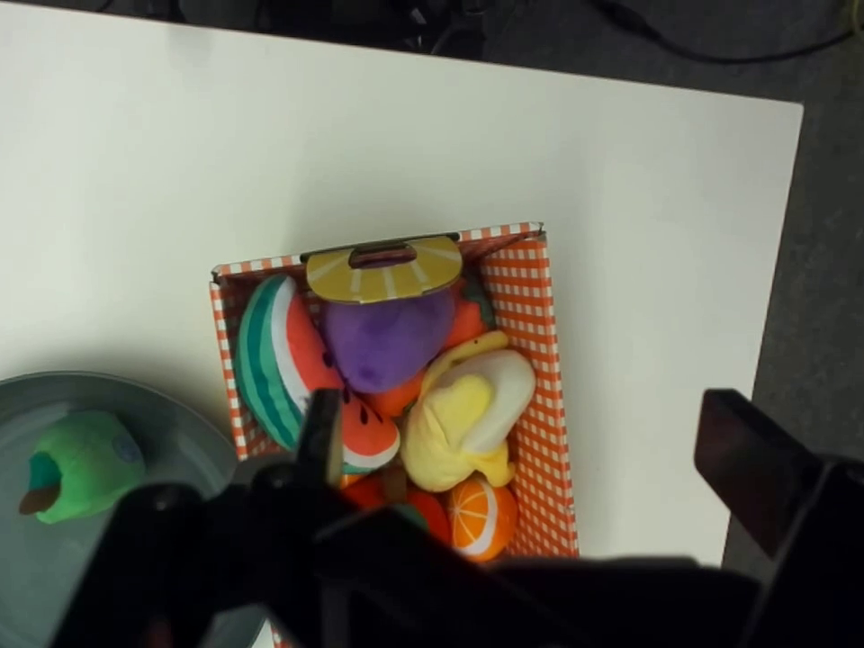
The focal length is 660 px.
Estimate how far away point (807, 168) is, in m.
1.296
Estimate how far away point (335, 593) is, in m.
0.095
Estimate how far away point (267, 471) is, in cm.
11.6
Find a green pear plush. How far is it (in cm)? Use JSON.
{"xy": [85, 464], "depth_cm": 36.7}
